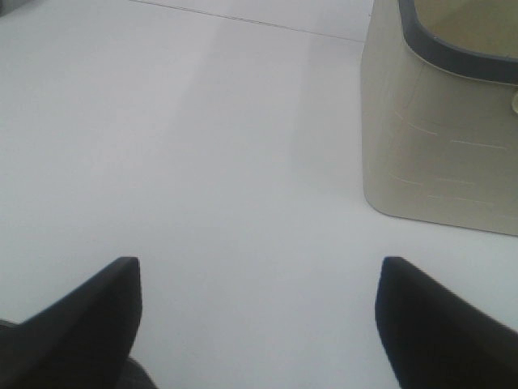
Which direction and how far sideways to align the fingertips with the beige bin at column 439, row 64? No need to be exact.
5 in right
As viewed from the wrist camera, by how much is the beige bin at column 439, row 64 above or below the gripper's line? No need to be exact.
2 in up
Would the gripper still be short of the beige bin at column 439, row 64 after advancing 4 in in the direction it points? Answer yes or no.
yes
